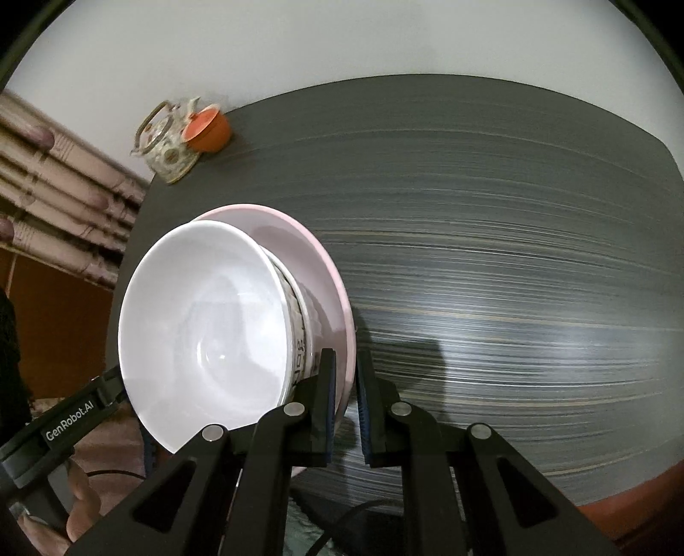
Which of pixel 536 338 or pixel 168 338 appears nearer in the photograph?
pixel 168 338

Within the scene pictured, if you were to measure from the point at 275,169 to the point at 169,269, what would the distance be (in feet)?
0.864

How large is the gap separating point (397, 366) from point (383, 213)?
0.523 ft

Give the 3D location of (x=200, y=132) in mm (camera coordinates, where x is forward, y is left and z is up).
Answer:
(341, 237, 265)

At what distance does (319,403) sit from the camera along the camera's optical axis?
87mm

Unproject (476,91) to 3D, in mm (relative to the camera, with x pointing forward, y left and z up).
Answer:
(288, -214, 315)

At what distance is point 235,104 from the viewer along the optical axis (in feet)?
1.421

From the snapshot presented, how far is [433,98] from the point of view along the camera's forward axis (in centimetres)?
30.6

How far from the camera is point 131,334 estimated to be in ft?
0.433

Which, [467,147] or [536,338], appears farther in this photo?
[467,147]

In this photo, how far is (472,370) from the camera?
20.9cm

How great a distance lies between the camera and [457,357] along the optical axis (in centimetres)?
21.6

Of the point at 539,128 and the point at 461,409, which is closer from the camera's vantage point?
the point at 461,409

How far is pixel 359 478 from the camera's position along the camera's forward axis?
8.15 inches

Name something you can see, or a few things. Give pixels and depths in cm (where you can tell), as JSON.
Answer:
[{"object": "pink plate", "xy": [329, 282]}, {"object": "white bowl", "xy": [205, 338], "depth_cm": 15.9}, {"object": "dark striped table", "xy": [492, 257], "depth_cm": 23.0}]

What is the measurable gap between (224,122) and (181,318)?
389mm

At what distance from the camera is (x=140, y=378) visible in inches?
5.05

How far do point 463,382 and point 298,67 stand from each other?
0.534 metres
